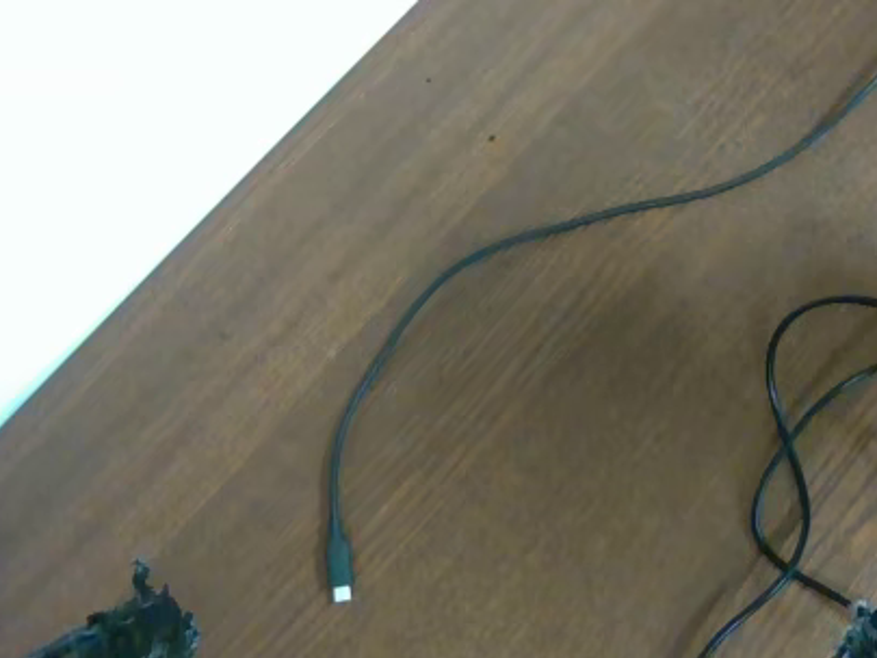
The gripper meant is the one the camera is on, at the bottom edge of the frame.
how far sideways is the metal-tipped plug at column 341, row 585 from the tool tip
Use cm. Return JSON. Count left as positive.
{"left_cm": 9.5}
Along the approach direction, how far must the gripper still advance to reach the metal-tipped plug at column 341, row 585? Use cm. Return JSON.
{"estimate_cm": 19.5}
